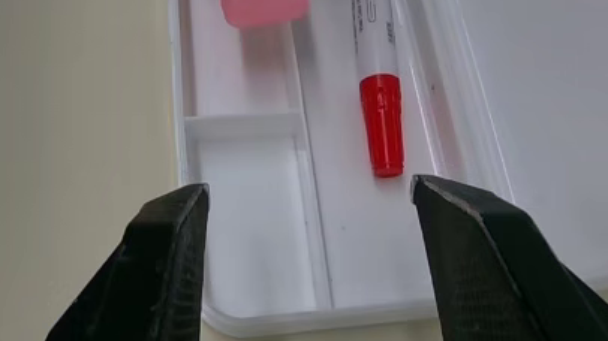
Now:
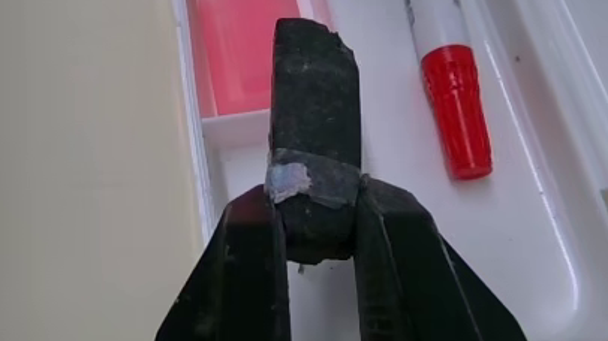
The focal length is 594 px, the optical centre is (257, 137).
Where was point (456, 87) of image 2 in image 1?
[382, 107]
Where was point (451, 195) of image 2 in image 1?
[374, 188]
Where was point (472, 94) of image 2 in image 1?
[394, 113]
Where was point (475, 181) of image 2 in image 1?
[390, 179]
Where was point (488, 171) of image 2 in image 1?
[400, 172]
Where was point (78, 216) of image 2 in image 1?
[87, 184]
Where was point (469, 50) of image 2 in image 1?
[396, 78]
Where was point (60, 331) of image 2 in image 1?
[70, 269]
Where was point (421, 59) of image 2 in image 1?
[360, 81]
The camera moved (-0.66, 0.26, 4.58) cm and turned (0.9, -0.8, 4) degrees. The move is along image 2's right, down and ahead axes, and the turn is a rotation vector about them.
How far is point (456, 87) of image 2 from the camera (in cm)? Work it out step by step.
Match in image 1: (382, 107)
Lens distortion: small
Without the rotation = (382, 107) rotated by (-0.9, 0.8, -4) degrees = (388, 107)
Parallax in x = 388 - 456 = -68 px
Pixels from centre = 388 - 257 = 131 px
Depth = (focal length * move right - pixels from centre * move ahead) / parallax = (594 * (-0.66) - 131 * 4.58) / (-68) = (-392.04 - 599.98) / (-68) = -992.02 / (-68) = 14.6 cm
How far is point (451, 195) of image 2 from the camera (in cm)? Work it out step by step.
Match in image 1: (374, 188)
Lens distortion: small
Without the rotation = (374, 188) rotated by (-0.9, 0.8, -4) degrees = (386, 189)
Parallax in x = 386 - 451 = -65 px
Pixels from centre = 386 - 257 = 129 px
Depth = (focal length * move right - pixels from centre * move ahead) / parallax = (594 * (-0.66) - 129 * 4.58) / (-65) = (-392.04 - 590.82) / (-65) = -982.86 / (-65) = 15.1 cm
